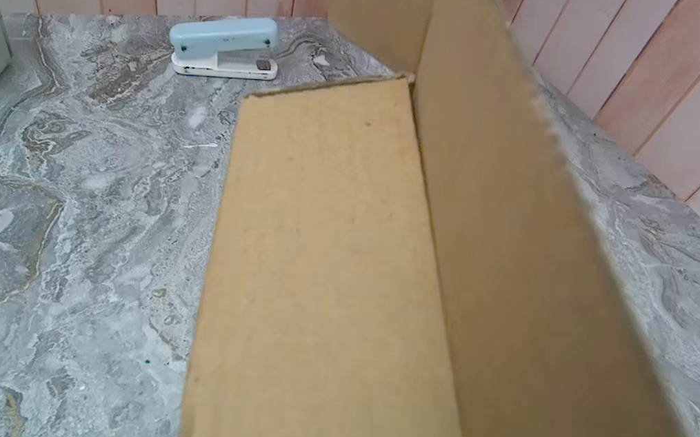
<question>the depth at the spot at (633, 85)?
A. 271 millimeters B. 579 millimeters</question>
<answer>B</answer>
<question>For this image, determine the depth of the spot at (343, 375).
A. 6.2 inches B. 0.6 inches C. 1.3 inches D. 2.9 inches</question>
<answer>D</answer>
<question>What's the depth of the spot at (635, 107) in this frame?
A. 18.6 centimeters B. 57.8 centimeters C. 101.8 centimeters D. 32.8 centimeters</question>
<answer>B</answer>
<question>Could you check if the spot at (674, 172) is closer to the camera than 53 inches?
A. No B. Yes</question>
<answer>B</answer>
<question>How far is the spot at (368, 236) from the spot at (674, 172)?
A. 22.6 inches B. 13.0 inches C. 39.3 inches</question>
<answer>A</answer>
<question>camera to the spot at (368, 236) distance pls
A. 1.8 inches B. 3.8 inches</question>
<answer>B</answer>
